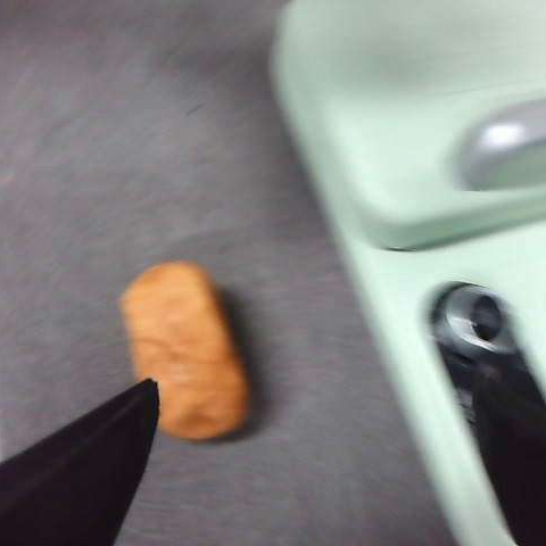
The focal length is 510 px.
Along the gripper's pointing direction, how far is the fingertip plane from the potato? (in centimetres) 12.6
Where does the potato sit, left or right, with respect to the gripper? left
